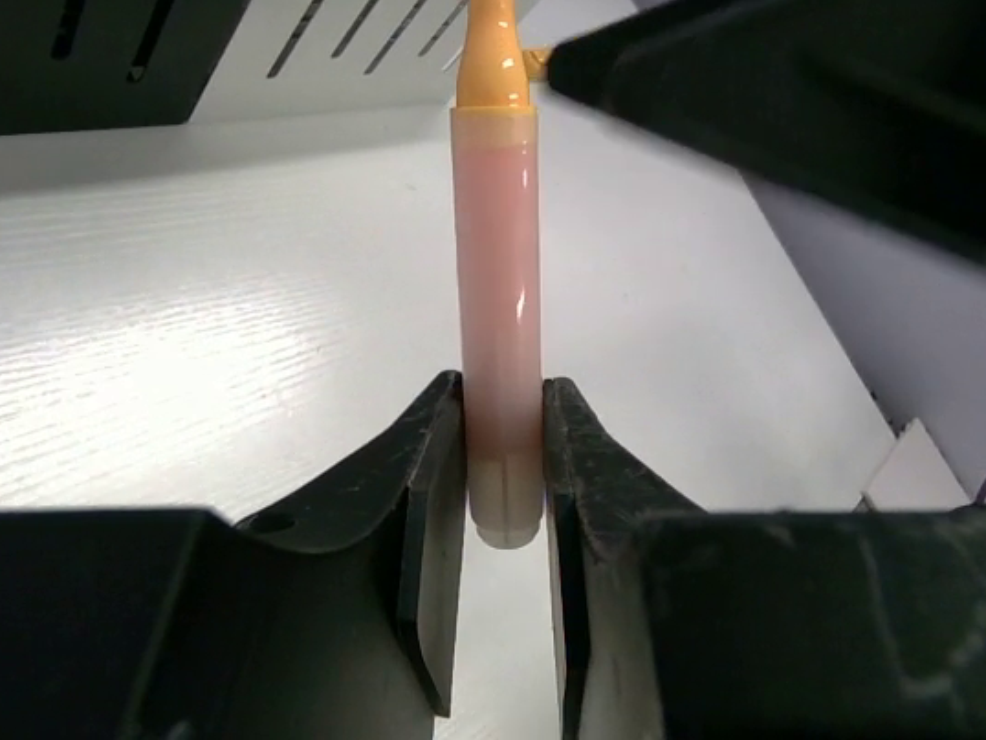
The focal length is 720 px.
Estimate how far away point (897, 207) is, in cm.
13.1
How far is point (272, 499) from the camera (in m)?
0.29
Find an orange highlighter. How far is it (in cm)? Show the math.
Position in the image: (495, 118)
Opposite edges: (456, 246), (537, 244)
Size in the image = √((537 − 456)² + (246 − 244)²) = 81 px
Actual size ≈ 1.3 cm
Distance from the camera = focal length × actual size ÷ size in the image = 720 × 1.3 ÷ 81 = 11.6 cm
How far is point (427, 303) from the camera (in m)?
0.39
